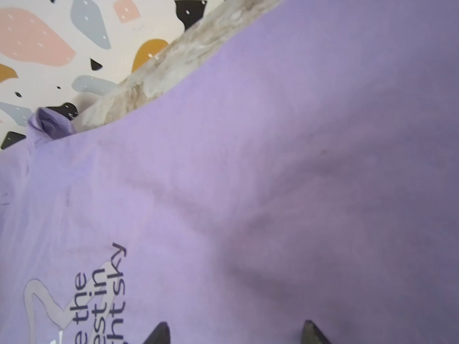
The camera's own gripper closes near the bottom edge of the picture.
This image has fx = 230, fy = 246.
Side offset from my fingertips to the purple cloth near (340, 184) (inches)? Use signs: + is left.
-1.9
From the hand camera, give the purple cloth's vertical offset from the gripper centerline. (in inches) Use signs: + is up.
1.9
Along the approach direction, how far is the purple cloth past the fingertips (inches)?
1.3
